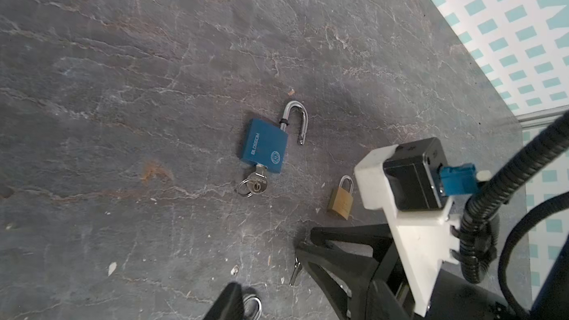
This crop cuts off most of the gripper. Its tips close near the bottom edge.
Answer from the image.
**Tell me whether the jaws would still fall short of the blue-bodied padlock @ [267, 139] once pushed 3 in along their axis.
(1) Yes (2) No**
1

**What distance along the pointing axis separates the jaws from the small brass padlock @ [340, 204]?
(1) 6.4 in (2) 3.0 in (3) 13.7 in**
1

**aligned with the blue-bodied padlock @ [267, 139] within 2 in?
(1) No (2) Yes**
2

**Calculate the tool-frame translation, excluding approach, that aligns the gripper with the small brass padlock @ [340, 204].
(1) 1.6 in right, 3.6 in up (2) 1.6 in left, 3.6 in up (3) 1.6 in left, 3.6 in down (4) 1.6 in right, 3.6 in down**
4

